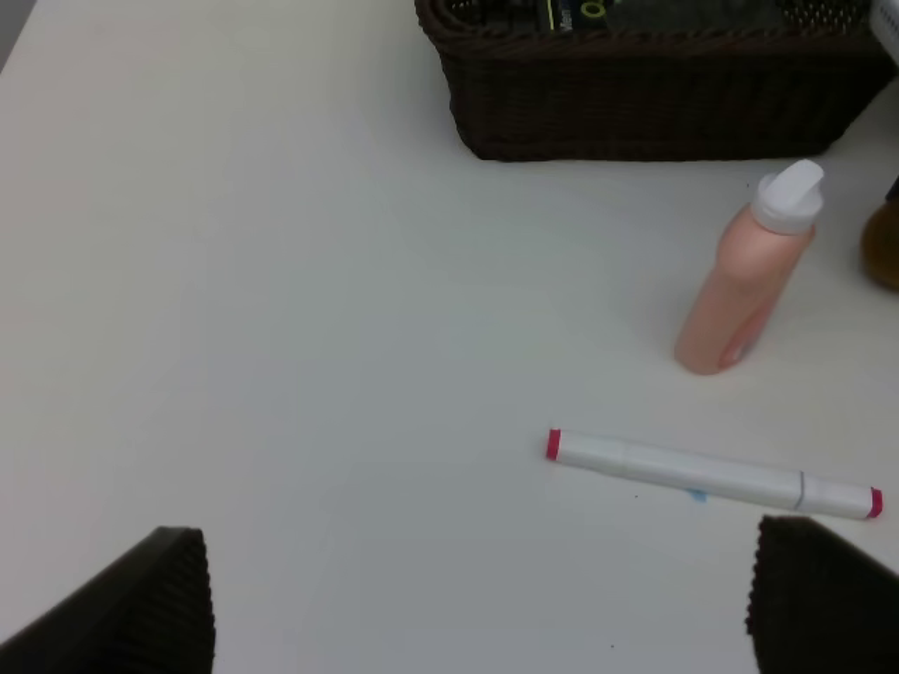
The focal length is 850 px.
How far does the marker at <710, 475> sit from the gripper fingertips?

30.9 centimeters

